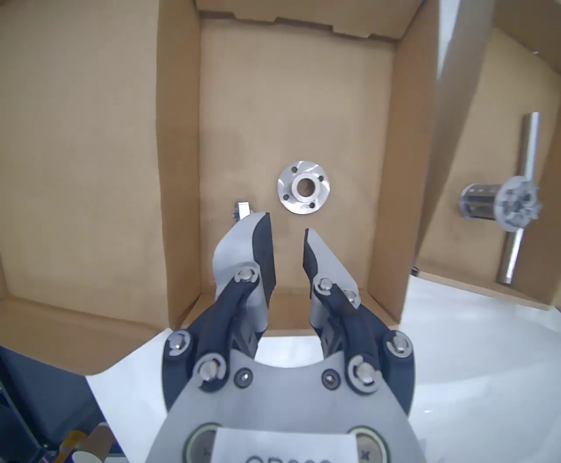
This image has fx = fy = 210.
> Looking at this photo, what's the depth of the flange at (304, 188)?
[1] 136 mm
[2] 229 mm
[2] 229 mm
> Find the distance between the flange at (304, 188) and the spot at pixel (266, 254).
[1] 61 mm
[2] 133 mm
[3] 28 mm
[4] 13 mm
[2] 133 mm
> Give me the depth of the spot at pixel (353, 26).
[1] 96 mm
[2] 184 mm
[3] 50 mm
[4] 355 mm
[2] 184 mm
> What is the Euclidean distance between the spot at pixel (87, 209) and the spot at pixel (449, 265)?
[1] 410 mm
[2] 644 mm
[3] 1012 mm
[1] 410 mm
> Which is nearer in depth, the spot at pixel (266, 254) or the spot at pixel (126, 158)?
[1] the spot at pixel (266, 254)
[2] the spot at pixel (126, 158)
[1] the spot at pixel (266, 254)
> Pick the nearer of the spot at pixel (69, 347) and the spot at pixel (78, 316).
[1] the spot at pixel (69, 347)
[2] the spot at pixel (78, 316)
[1] the spot at pixel (69, 347)
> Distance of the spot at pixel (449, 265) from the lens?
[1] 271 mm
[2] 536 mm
[1] 271 mm
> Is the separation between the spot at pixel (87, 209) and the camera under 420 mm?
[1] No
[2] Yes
[2] Yes
